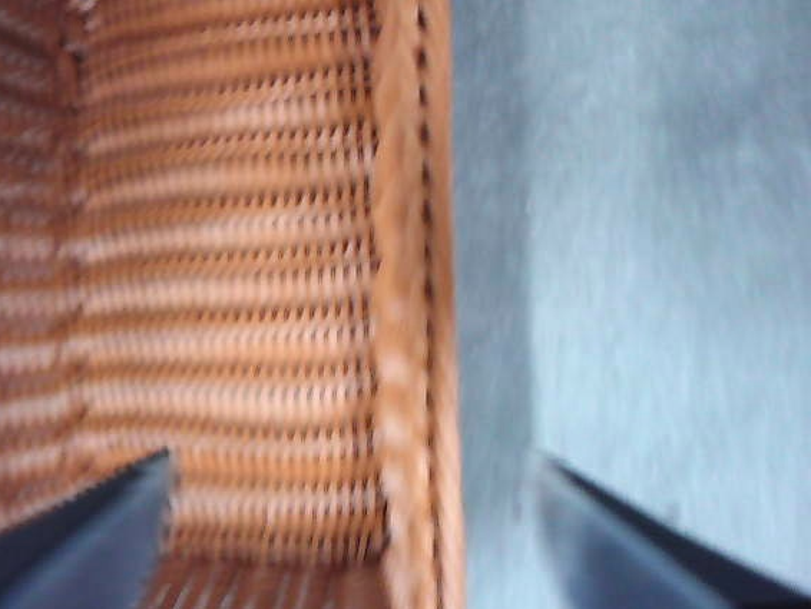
up-down alignment to the basket at (178, 224), tool frame ... 22 mm up
end effector lateral offset to the basket at (178, 224) ... 74 mm left
forward reach from the fingertips to the basket at (178, 224) ... 144 mm
